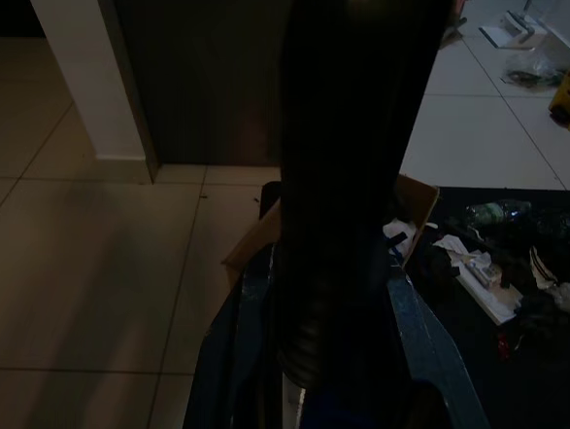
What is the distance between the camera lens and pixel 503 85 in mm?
1328

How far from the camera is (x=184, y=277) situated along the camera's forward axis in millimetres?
816

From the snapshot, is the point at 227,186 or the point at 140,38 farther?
the point at 227,186

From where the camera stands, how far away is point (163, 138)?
951 millimetres

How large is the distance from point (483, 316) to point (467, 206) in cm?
29.3

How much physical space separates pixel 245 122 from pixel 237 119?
19 mm

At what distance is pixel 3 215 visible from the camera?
890mm

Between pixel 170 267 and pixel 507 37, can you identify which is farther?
pixel 507 37

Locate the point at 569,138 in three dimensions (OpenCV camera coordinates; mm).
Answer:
(856, -228, 1134)

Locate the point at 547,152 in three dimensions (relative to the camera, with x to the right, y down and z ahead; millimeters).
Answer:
(755, -179, 1087)

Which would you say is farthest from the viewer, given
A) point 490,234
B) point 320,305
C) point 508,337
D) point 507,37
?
point 507,37

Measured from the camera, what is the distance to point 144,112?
2.945 ft

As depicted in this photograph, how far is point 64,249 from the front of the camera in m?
0.85

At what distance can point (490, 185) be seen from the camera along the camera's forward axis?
984 mm

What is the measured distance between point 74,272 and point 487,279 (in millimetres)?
852

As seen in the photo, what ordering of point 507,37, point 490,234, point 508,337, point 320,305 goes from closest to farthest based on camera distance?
point 320,305, point 508,337, point 490,234, point 507,37

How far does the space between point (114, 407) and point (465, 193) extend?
0.88 m

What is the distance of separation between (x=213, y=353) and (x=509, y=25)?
6.269 ft

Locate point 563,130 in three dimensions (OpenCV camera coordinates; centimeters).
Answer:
(85.9, -25.7, 116.2)

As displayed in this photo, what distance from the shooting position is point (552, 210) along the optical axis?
31.96 inches

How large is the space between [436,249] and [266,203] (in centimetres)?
38.9

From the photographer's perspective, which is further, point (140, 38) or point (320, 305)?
point (140, 38)

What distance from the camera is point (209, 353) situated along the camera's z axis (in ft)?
0.26
